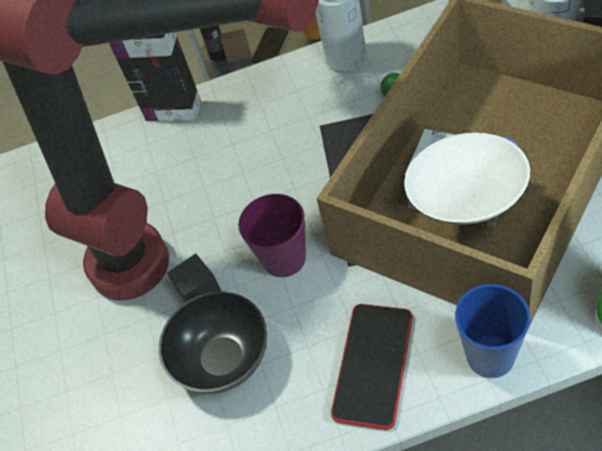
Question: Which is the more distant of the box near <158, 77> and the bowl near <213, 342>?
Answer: The box

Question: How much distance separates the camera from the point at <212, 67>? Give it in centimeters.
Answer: ~252.6 cm

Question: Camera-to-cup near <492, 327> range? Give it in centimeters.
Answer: ~92.0 cm

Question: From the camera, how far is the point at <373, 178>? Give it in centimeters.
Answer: ~105.3 cm

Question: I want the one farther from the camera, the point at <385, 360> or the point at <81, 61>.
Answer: The point at <81, 61>

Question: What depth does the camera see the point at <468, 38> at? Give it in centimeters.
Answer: ~114.4 cm

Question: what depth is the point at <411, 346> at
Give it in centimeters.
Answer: ~94.6 cm

